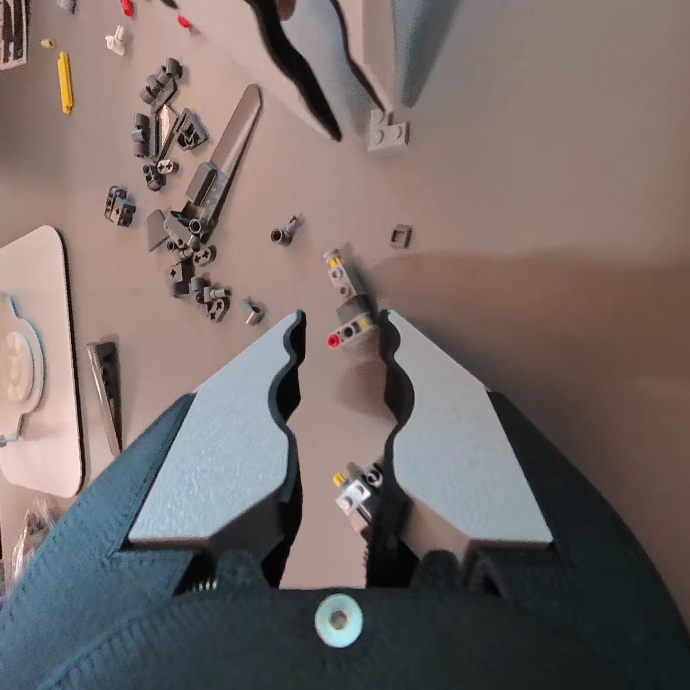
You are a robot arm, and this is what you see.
How far off is the small grey brick assembly at x=350, y=304 from whoever took this picture? Tell me briefly.
Around 165 mm.

Depth estimate for the yellow rod at x=64, y=82, please. Tell me briefly.
291 mm or so.

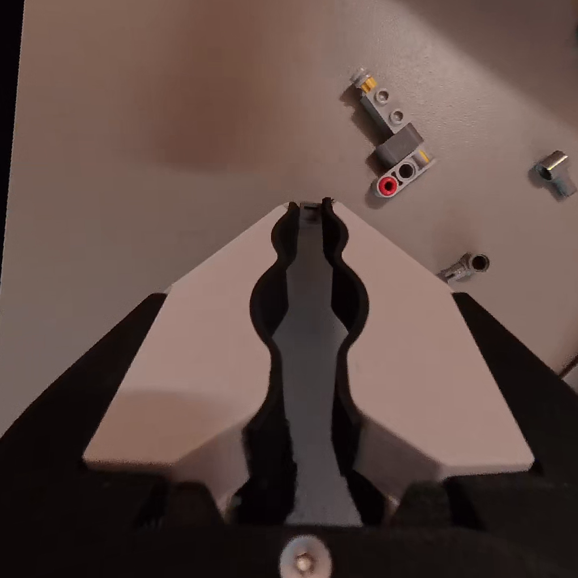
How far off is the red pin at x=387, y=187 from whoever took this picture? Tell me briefly.
Around 150 mm.

Depth estimate for pixel x=121, y=576, please. Tell me briefly.
52 mm or so.

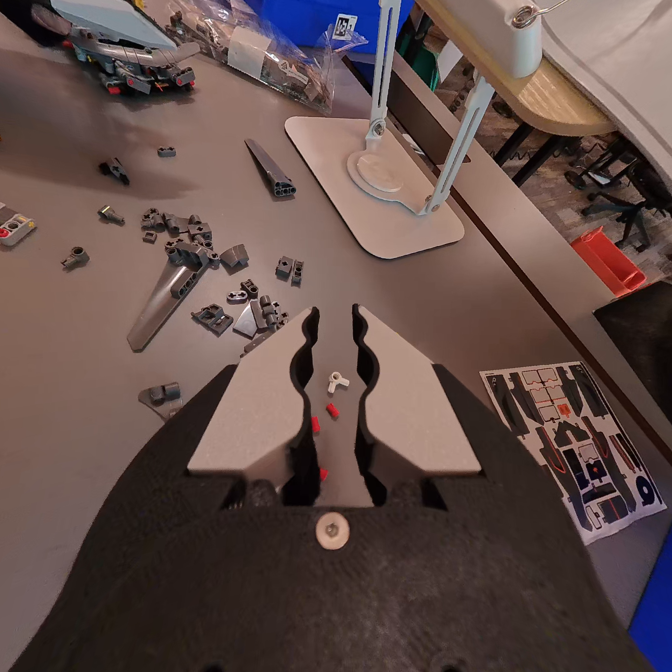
How far off is the long tapered panel at x=163, y=301 from whoever took this picture? Tell me briefly.
Around 201 mm.

Depth estimate for the sticker sheet at x=574, y=443, please. Tell me briefly.
267 mm or so.

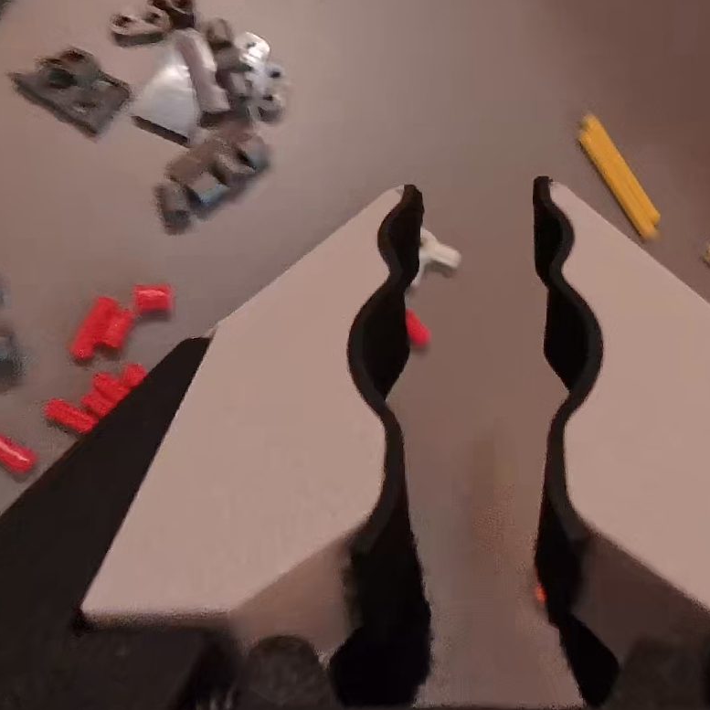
How far off is the yellow stick at x=619, y=174 from whoever took this picture? Tell me briefly.
Around 220 mm.

Depth estimate for pixel x=15, y=542, please. Tell me briefly.
78 mm or so.

